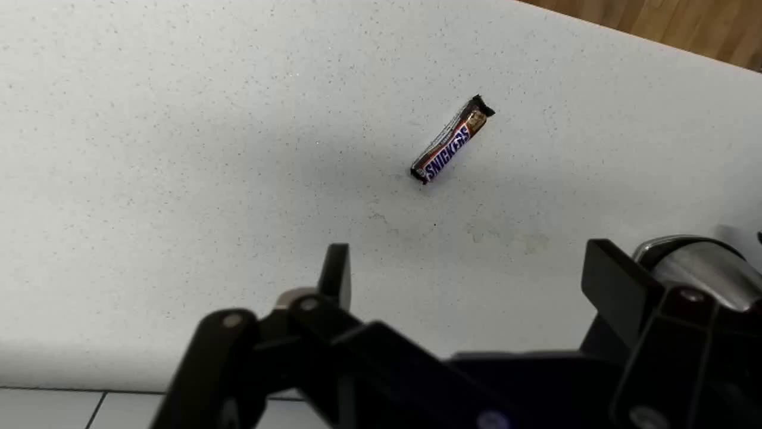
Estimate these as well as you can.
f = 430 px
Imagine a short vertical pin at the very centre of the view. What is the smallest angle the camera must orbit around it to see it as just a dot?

27°.

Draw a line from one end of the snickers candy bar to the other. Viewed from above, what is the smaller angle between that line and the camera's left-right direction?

46°.

